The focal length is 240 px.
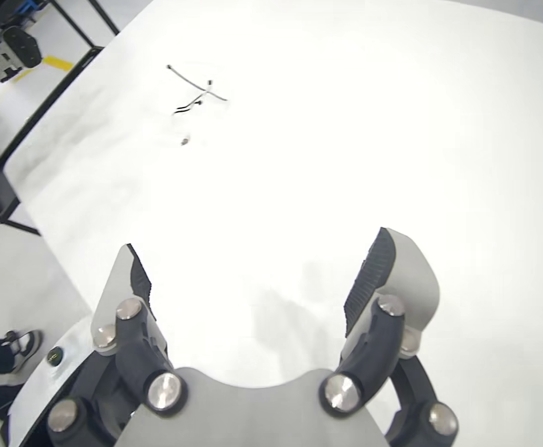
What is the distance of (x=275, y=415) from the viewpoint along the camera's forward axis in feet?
0.18

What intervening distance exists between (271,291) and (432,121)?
23.6 centimetres

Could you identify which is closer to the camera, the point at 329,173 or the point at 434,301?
the point at 434,301

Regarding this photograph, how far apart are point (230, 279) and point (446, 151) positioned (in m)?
0.25

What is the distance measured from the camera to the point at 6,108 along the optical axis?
174.1 cm

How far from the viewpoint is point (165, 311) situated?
0.828 feet

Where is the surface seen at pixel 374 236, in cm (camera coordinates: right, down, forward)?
(9.3, 1.2, 22.0)

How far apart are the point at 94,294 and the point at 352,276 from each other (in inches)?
11.67

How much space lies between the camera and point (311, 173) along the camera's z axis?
258 mm

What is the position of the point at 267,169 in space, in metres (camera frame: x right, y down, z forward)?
(-0.005, -0.063, 0.275)

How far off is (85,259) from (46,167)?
0.788 feet

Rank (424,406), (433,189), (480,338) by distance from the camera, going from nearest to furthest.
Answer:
(424,406) → (480,338) → (433,189)

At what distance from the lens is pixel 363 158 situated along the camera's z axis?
0.25m

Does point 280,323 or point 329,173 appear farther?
point 329,173

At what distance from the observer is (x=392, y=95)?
25.9 centimetres

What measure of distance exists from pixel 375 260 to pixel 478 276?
0.16m

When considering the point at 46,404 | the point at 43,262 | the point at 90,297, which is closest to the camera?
the point at 90,297

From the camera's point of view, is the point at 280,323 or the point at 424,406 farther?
the point at 280,323

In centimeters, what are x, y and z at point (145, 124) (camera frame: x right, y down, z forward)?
(-20.1, -15.6, 36.2)

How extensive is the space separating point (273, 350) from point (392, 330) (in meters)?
0.17

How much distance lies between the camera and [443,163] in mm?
221

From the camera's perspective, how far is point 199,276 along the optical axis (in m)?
0.26

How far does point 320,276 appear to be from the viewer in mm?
222
